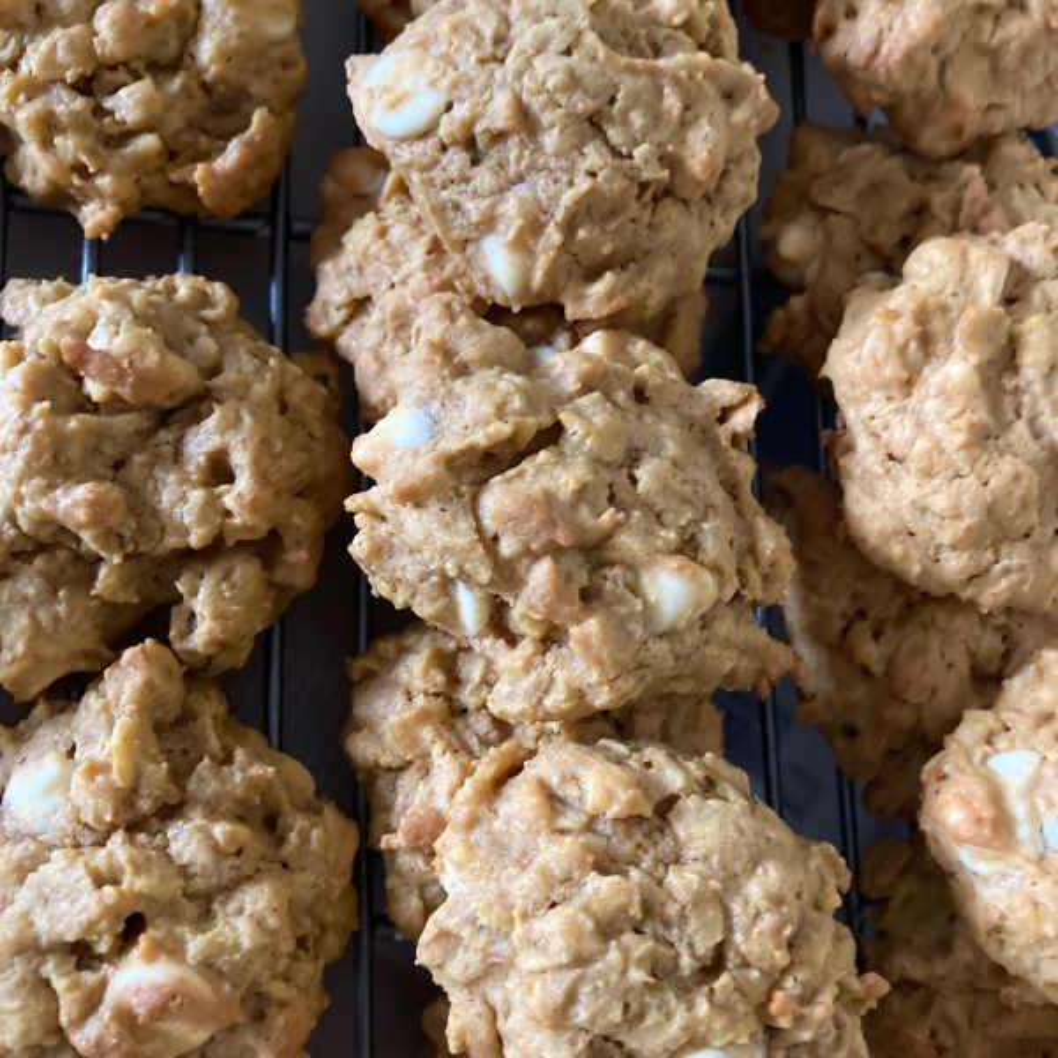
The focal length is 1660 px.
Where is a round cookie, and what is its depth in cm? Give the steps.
Position in the image: (572, 517)
Opposite edges: (399, 404), (787, 662)
Apparent size = sqrt((787 - 399)^2 + (662 - 404)^2) = 466 px
Actual size: about 6.0 cm
Depth = focal length * actual size / apparent size = 1660 * 6.0 / 466 = 21.4 cm
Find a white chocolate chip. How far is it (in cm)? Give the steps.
Position in the image: (404, 94)
Opposite edges: (397, 52), (413, 138)
Apparent size = sqrt((413 - 397)^2 + (138 - 52)^2) = 87 px
Actual size: about 1.2 cm
Depth = focal length * actual size / apparent size = 1660 * 1.2 / 87 = 22.9 cm
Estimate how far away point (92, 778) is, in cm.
21.4
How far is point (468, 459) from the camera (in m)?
0.210
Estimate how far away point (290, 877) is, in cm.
22.3
